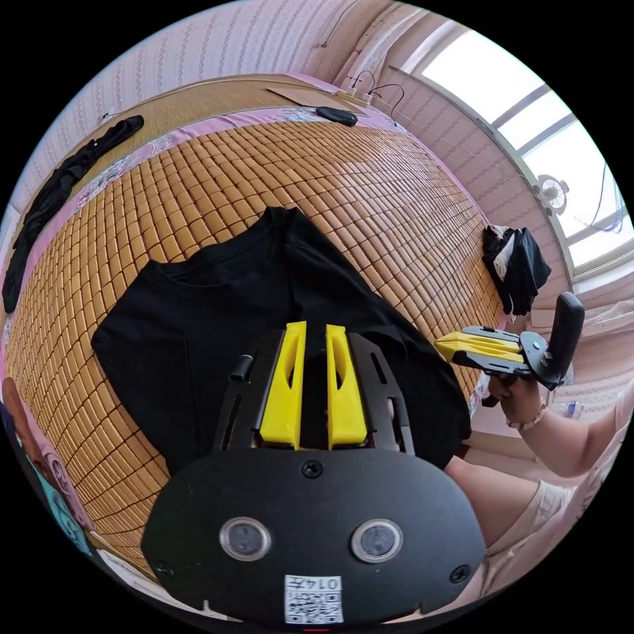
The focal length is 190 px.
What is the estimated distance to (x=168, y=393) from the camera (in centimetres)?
17.5

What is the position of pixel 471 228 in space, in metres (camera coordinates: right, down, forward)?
(0.600, -0.372, 0.524)

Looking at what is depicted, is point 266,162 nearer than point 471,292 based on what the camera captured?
Yes

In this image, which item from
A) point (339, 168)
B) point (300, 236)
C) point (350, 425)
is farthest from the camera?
point (339, 168)

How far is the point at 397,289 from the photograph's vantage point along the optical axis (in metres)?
0.313

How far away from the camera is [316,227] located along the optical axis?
283 millimetres

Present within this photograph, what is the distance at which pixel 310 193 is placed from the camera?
0.305 m

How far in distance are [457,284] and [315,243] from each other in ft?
1.214

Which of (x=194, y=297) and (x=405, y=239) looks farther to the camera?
(x=405, y=239)

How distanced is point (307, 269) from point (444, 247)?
0.398m

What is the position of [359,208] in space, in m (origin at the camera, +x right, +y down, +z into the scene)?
(0.082, -0.233, 0.332)

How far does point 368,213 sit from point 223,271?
29.9cm

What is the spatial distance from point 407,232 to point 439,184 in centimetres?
47.8

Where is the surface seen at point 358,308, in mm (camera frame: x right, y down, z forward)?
(59, -22, 276)

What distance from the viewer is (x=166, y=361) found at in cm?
18.5

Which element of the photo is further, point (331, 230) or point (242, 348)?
point (331, 230)

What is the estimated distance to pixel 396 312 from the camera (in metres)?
0.293

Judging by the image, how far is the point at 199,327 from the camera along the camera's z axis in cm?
20.9

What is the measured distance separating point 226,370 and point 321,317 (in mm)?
143

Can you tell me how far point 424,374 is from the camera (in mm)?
288

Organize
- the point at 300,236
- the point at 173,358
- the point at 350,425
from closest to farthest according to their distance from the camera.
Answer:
the point at 350,425 → the point at 173,358 → the point at 300,236

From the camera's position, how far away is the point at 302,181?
30.6 centimetres

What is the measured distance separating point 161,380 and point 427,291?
0.470 m
